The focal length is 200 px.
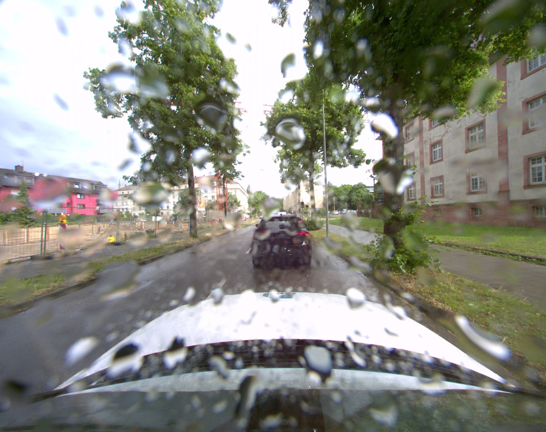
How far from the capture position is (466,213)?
54.3 ft

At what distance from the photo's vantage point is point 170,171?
11.5 metres

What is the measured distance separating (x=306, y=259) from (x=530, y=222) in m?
16.0

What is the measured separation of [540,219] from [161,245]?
21.4 m

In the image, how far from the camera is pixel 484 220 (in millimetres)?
15034

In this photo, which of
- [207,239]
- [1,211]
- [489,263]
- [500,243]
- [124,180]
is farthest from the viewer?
[1,211]

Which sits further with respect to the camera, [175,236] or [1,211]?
[1,211]

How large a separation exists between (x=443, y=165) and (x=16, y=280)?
85.9 feet

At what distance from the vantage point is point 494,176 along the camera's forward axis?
1429cm

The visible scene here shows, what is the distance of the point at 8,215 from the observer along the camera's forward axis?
36435 millimetres

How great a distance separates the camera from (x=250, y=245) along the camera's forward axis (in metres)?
5.55

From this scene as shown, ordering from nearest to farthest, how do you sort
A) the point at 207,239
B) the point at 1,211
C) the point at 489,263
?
the point at 489,263 < the point at 207,239 < the point at 1,211

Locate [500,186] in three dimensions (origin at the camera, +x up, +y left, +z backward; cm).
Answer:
(190, -1524, -1390)

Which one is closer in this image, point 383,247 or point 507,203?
point 383,247

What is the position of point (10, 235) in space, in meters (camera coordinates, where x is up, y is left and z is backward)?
(-3.26, 42.92, -32.89)

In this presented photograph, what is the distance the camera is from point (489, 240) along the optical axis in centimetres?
729

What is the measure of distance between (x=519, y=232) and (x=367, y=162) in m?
9.49

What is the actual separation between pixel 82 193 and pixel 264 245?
74281 millimetres

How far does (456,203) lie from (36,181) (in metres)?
80.3

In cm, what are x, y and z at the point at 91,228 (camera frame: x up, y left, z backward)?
(-62, 815, -897)

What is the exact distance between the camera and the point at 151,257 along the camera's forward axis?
25.5ft

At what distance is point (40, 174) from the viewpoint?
52.3 metres

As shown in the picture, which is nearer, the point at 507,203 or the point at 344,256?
the point at 344,256
